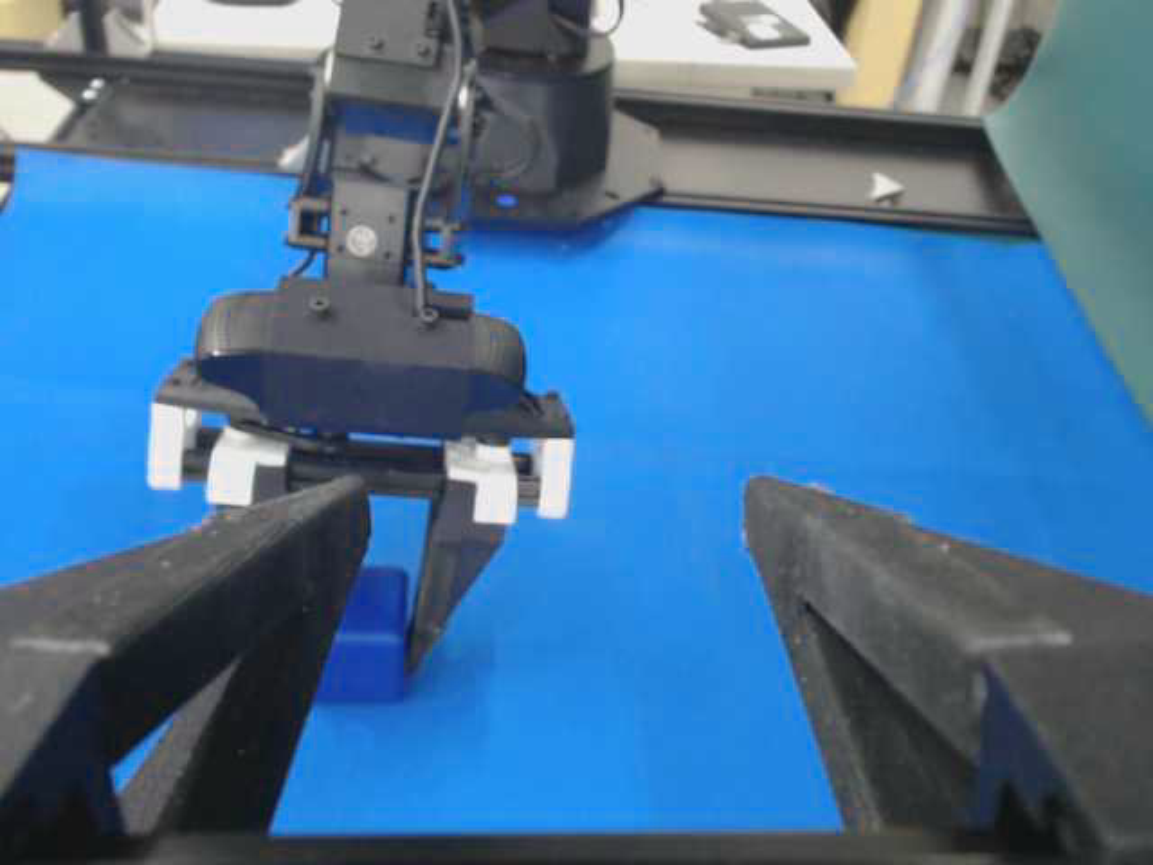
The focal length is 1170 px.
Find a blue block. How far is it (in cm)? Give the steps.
Position in the image: (363, 635)
Opposite edges: (361, 702), (369, 567)
Span in pixels = √((369 - 361)² + (702 - 567)²) = 135 px
Actual span ≈ 5.2 cm
Distance = focal length × actual span / span in pixels = 1170 × 5.2 / 135 = 45.1 cm
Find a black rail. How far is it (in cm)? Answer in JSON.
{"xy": [811, 172], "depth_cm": 84.9}
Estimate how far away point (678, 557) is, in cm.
53.2
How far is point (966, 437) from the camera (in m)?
0.622
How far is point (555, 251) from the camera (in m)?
0.723
